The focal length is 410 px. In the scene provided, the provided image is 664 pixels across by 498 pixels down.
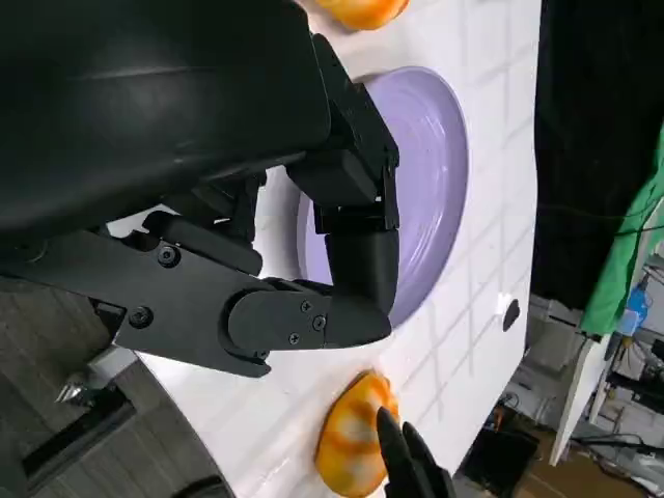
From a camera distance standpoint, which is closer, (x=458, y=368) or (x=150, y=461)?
(x=458, y=368)

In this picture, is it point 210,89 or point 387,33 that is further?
point 387,33

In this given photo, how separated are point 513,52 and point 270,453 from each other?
459mm

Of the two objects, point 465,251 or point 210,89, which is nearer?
point 210,89

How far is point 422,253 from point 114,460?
0.95 metres

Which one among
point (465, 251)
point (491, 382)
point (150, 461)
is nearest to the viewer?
point (465, 251)

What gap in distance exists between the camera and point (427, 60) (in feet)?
1.07

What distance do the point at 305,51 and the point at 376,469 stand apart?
0.38 m

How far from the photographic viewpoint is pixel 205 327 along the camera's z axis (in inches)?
3.22

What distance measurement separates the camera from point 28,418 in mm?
787

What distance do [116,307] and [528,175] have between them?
59.8 cm

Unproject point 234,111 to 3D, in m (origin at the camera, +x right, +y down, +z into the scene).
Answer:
(-0.016, -0.022, 0.065)

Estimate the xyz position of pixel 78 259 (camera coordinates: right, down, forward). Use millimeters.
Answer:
(-42, 2, 65)

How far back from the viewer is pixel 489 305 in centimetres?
59.9

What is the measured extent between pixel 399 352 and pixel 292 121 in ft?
1.28

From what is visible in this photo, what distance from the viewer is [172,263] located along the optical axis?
0.251 feet

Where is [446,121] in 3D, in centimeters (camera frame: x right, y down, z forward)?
(8.9, -10.6, 33.4)

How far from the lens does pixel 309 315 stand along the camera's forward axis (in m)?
0.10

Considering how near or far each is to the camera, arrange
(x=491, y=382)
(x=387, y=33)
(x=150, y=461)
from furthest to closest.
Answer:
(x=150, y=461) > (x=491, y=382) > (x=387, y=33)

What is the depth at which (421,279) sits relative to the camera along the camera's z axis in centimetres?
37.4

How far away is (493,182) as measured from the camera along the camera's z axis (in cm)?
49.3

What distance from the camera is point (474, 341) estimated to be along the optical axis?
1.956 feet

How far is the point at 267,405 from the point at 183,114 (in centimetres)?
27.9
